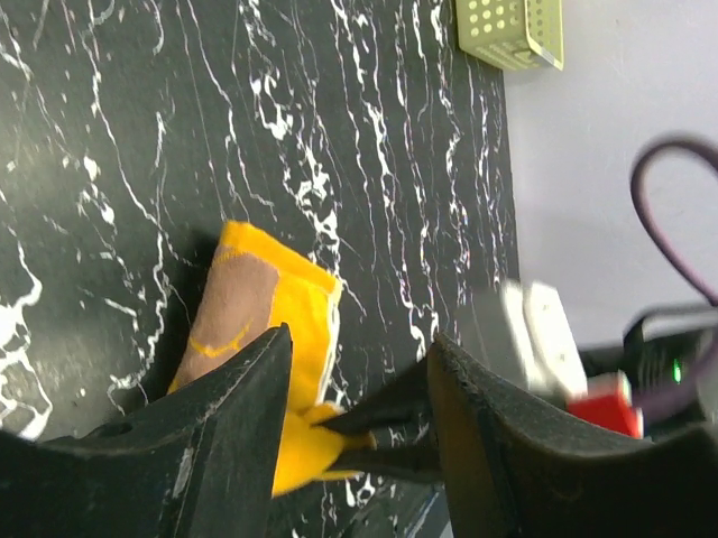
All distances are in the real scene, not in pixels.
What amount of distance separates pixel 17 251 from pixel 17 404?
62 mm

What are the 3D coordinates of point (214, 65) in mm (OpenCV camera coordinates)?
(-83, -117, 279)

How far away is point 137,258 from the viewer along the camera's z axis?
23.9cm

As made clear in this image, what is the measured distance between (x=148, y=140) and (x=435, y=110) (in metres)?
0.359

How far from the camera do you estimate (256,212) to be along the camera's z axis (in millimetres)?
307

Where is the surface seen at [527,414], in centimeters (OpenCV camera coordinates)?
(2.8, 2.4, 8.0)

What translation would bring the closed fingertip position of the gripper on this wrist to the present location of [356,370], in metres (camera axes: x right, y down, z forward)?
(-0.001, 0.064, 0.253)

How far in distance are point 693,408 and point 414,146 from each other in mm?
357

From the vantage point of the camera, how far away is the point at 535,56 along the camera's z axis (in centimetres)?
58.5

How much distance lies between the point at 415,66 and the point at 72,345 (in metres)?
0.409

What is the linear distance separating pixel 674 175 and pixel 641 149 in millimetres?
59

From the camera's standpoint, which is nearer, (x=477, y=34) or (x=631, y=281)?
(x=477, y=34)

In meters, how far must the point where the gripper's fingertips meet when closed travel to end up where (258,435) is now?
0.050

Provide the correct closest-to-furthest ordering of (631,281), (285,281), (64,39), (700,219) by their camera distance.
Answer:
1. (64,39)
2. (285,281)
3. (700,219)
4. (631,281)

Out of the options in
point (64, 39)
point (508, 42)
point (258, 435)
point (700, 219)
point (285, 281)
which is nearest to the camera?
point (258, 435)

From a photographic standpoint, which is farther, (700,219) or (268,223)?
(700,219)

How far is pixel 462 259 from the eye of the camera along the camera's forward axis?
0.600 metres

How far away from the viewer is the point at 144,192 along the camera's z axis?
242mm

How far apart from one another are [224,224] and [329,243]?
0.332 ft

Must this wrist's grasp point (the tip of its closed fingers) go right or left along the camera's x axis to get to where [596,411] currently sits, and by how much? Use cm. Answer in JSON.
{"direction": "right", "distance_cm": 8.4}

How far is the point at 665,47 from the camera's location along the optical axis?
2.151 ft

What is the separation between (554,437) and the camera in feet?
0.215

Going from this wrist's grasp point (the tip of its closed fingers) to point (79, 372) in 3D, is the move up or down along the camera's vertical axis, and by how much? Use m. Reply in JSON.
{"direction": "down", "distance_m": 0.026}

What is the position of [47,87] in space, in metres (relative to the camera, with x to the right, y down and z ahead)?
(-0.132, -0.077, 0.205)

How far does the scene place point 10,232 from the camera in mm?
193

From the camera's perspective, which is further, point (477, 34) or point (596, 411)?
point (477, 34)

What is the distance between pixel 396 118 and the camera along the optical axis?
45.7 cm
